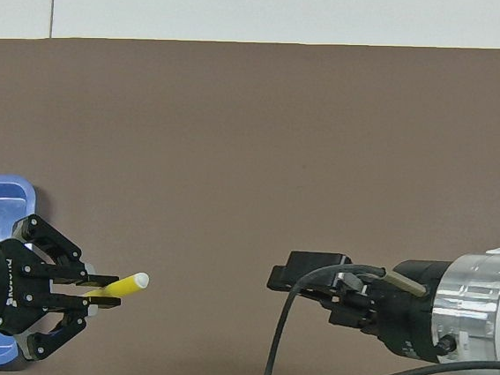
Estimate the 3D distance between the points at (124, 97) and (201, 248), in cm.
26.6
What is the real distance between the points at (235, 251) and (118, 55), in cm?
35.7
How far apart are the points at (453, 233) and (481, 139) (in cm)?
15.6
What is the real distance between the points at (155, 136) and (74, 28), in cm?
21.1
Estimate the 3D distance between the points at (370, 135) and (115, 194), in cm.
39.3
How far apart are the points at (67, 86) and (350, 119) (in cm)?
43.5
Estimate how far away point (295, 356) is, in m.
0.865
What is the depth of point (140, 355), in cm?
86.3
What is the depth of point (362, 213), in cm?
90.1
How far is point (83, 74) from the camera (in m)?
0.926
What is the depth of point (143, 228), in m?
0.891
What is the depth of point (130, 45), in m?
0.925
